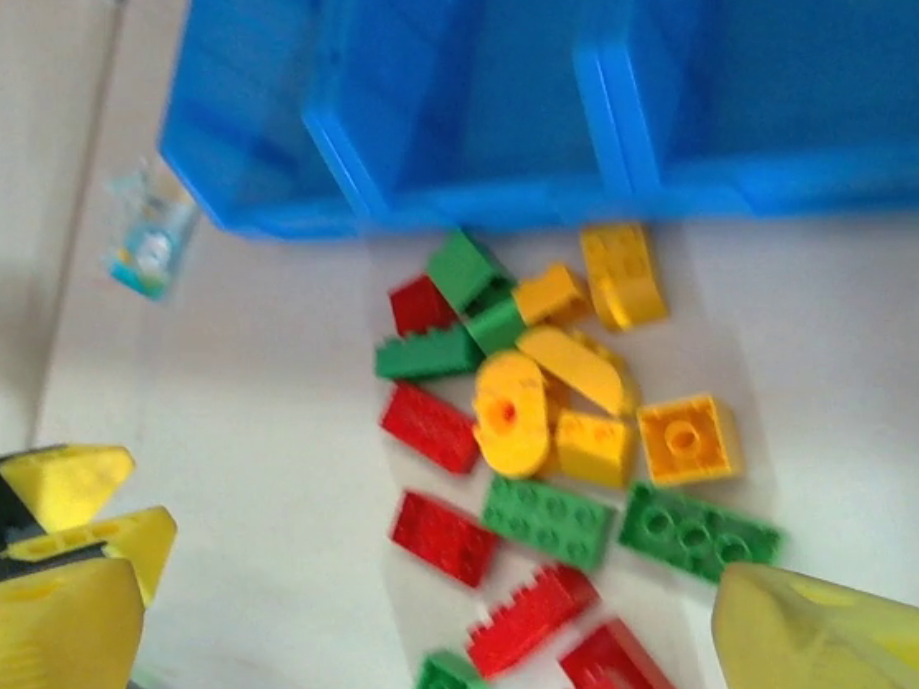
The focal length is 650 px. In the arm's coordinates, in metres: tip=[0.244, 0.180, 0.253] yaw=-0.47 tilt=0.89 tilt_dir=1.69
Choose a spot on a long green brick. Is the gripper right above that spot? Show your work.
Long green brick: at (692, 534)
Where the gripper would land: (726, 542)
Error right in the image: about -0.014 m
Error up in the image: about 0.003 m
Image right, in the arm's axes = (cos(yaw), sin(yaw)) = (cos(-0.47), sin(-0.47)) = (0.892, -0.453)
Image up, in the arm's axes = (-sin(yaw), cos(yaw)) = (0.453, 0.892)
Move = error right * image right + error up * image up = -0.014 * (0.892, -0.453) + 0.003 * (0.453, 0.892) = (-0.011, 0.009) m
Goal = tip + move = (0.244, 0.180) + (-0.011, 0.009) = (0.233, 0.189) m
Length of the move = sqrt((-0.011)^2 + 0.009^2) = 0.014 m
Lined up (within 0.02 m)? 0.014 < 0.02, so yes
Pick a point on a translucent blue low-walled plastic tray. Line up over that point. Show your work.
Translucent blue low-walled plastic tray: at (350, 98)
Where the gripper would land: (726, 542)
Error right in the image: about -0.145 m
Error up in the image: about 0.224 m
Image right, in the arm's axes = (cos(yaw), sin(yaw)) = (cos(-0.47), sin(-0.47)) = (0.892, -0.453)
Image up, in the arm's axes = (-sin(yaw), cos(yaw)) = (0.453, 0.892)
Move = error right * image right + error up * image up = -0.145 * (0.892, -0.453) + 0.224 * (0.453, 0.892) = (-0.028, 0.265) m
Goal = tip + move = (0.244, 0.180) + (-0.028, 0.265) = (0.216, 0.445) m
Length of the move = sqrt((-0.028)^2 + 0.265^2) = 0.266 m
Already lined up (within 0.02 m)? 0.266 >= 0.02, so no
